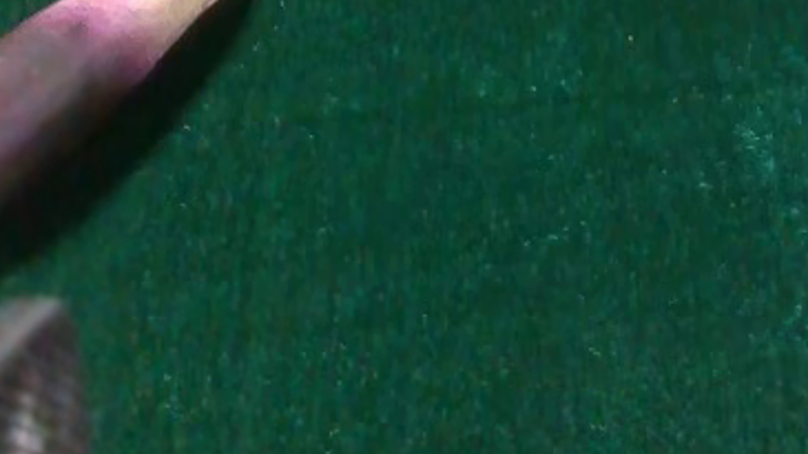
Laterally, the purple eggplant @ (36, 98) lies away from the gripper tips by 7 inches to the left.
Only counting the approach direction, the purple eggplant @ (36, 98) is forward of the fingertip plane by 12 inches.
